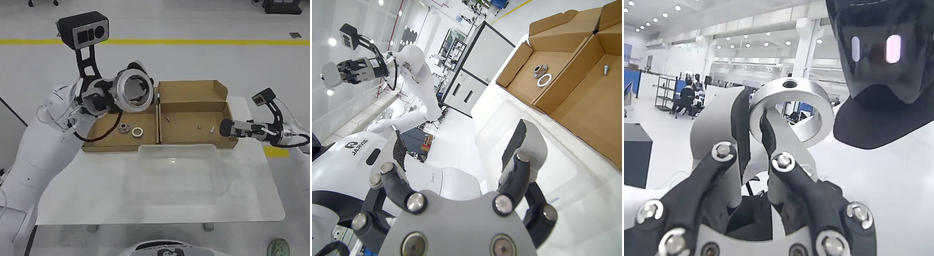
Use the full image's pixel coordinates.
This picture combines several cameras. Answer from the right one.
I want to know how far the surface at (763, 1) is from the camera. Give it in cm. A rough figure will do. ~615cm
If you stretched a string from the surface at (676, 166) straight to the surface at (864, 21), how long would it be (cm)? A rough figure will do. ~317cm
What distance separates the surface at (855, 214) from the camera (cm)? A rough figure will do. ~8cm
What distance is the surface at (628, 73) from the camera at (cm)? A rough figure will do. ~540cm
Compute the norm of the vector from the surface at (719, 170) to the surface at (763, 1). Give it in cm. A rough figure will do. ~727cm
